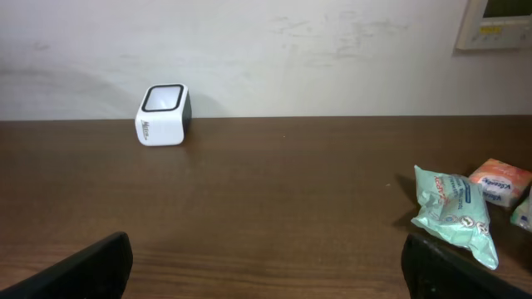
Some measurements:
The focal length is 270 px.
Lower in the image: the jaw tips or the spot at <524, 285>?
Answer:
the spot at <524, 285>
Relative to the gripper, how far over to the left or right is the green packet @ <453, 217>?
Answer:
20.3 cm to the right
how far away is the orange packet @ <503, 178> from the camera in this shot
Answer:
roughly 34.9 cm
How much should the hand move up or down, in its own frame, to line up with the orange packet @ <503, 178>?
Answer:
11.0 cm down
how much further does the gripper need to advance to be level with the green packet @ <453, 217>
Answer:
roughly 16.0 cm
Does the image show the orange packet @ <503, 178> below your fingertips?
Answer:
no
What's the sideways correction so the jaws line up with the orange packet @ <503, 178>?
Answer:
31.2 cm to the right
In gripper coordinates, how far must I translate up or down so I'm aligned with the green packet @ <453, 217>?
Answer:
11.5 cm down
